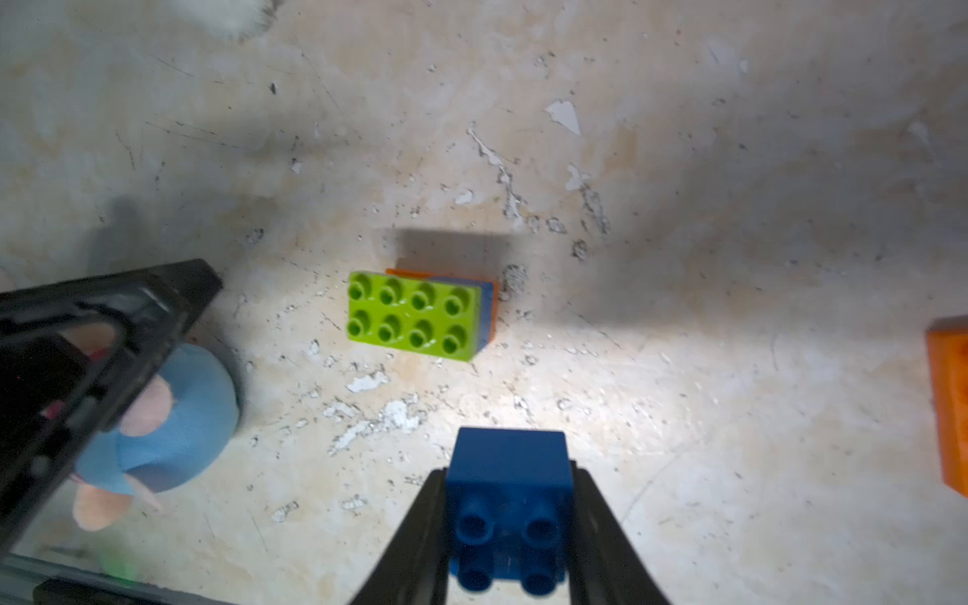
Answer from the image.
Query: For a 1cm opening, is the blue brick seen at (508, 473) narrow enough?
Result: No.
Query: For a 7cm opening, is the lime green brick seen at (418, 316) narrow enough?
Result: Yes.
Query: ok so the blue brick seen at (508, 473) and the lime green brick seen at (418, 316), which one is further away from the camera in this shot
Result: The lime green brick.
